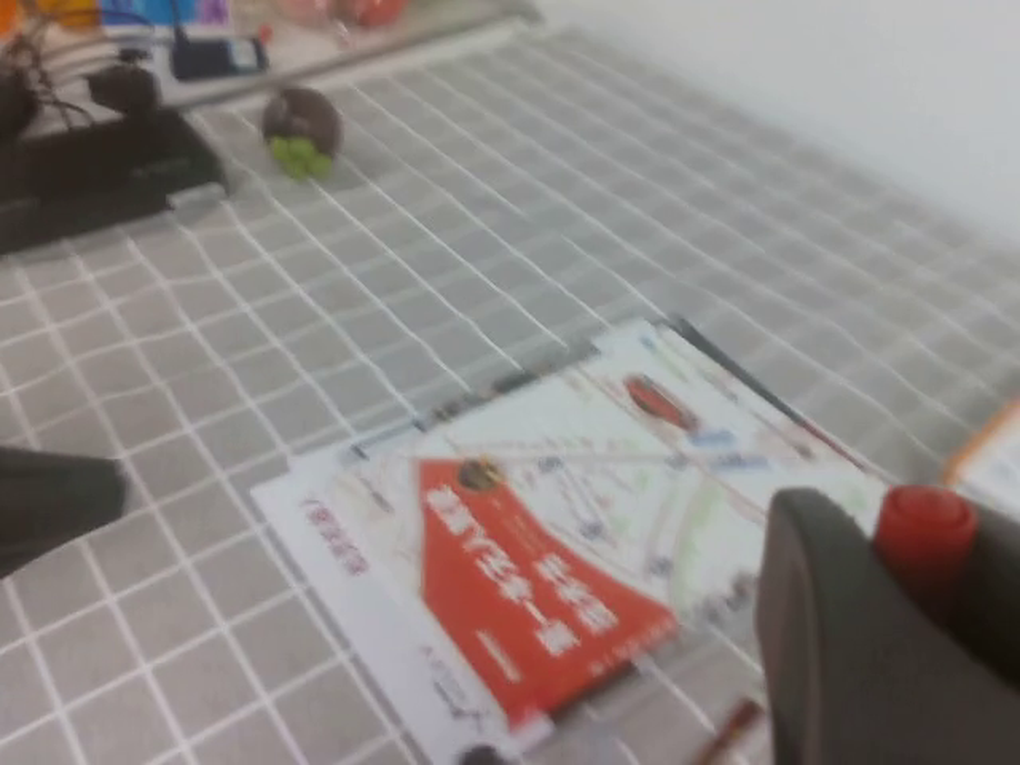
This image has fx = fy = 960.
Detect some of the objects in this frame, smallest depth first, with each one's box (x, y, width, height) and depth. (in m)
brown stick: [690, 698, 75, 67], 0.443 m
red and white poster: [255, 322, 630, 443], 0.481 m
orange and white box: [944, 400, 76, 118], 0.504 m
green grape: [290, 137, 26, 22], 0.792 m
dark round fruit: [261, 88, 82, 70], 0.796 m
green grape: [282, 156, 26, 24], 0.806 m
green grape: [309, 155, 24, 23], 0.809 m

